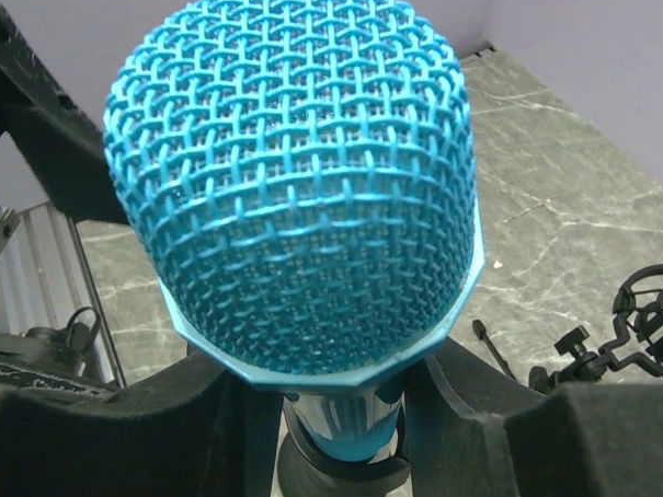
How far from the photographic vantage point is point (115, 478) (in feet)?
0.18

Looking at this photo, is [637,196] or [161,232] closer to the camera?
[161,232]

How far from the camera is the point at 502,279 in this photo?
1.817 feet

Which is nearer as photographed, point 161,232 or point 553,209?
point 161,232

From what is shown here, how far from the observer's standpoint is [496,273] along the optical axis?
55.9cm

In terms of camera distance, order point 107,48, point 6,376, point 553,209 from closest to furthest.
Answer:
point 6,376 → point 107,48 → point 553,209

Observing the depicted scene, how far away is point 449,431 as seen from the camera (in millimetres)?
62

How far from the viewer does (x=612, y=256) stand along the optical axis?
561mm

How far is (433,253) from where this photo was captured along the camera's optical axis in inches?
2.69

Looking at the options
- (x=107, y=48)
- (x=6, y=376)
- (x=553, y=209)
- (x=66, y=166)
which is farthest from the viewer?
(x=553, y=209)

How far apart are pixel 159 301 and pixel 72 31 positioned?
0.30 meters

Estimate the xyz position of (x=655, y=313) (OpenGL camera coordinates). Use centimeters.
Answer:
(23.2, -4.7, -32.3)

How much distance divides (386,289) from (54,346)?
0.43 meters

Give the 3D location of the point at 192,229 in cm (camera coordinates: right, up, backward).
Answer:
(-1.8, 0.2, -6.2)

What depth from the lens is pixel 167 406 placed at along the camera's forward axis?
66 millimetres

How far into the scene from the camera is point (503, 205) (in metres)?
0.61

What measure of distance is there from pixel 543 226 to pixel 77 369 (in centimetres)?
53.6

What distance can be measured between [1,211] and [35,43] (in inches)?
14.03

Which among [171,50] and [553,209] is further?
[553,209]

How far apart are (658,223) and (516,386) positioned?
2.097ft

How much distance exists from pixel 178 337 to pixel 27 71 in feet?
1.29

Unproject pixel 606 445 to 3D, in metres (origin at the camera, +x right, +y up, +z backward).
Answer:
(0.018, -0.013, -0.030)

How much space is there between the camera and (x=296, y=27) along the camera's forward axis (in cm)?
6.5
